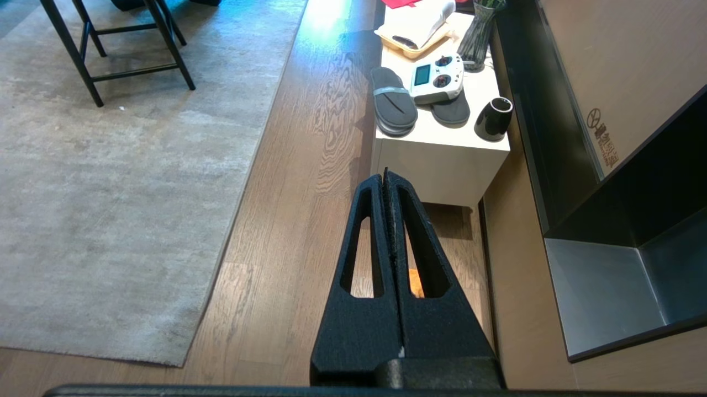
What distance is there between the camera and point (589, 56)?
783mm

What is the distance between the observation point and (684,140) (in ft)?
1.956

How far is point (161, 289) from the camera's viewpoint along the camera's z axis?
3.675 ft

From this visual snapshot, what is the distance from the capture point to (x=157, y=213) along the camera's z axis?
4.188ft

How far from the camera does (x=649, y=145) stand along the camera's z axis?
61.7 cm

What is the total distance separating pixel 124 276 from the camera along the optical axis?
3.747 ft

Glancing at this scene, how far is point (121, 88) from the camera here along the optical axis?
1630 millimetres

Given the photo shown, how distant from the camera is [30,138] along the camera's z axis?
144.0 cm

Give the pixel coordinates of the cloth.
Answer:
(412, 283)

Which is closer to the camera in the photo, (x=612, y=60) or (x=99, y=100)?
(x=612, y=60)

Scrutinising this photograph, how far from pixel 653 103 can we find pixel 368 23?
1.719 meters

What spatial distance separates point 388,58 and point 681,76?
801 millimetres

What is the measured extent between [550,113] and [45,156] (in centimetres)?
180.7

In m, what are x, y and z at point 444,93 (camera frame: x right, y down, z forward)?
(0.268, -0.301, 1.014)

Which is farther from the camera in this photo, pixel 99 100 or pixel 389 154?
pixel 99 100

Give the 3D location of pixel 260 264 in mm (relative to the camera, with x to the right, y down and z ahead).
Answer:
(-309, 227, 1189)

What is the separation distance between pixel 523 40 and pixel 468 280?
0.797 meters

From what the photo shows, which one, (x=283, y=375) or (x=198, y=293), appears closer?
(x=283, y=375)
